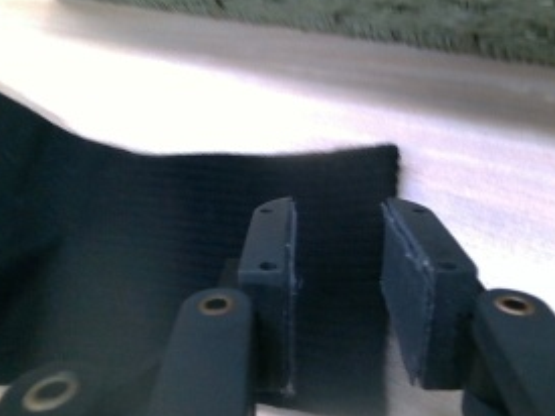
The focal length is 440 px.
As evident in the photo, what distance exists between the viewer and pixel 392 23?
14.1cm

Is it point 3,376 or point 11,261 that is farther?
point 11,261

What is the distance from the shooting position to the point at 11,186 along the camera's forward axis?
181 mm

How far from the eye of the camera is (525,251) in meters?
0.110

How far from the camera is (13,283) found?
15.4 cm

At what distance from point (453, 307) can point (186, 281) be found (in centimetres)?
7.3

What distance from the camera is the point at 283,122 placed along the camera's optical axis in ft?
0.495

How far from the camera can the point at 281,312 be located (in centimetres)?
7.1

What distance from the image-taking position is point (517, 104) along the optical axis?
126mm

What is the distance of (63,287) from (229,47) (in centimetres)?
10.6

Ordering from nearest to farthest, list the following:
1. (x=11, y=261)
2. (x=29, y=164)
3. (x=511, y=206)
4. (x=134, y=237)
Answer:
(x=511, y=206), (x=134, y=237), (x=11, y=261), (x=29, y=164)

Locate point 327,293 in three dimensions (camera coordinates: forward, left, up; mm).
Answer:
(100, -12, -20)

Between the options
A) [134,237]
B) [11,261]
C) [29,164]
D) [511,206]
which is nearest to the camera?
[511,206]

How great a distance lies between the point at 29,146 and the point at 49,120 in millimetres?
14

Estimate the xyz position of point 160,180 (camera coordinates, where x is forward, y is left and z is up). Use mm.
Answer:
(150, 39, 9)

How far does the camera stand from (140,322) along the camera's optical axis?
0.117 metres

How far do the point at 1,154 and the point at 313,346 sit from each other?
166 mm

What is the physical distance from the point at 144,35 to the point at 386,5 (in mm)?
110

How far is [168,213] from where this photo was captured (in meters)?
0.137

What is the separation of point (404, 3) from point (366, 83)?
27 mm

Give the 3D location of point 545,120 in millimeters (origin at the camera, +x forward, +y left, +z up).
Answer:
(121, -77, 25)

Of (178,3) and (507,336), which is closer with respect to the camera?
(507,336)
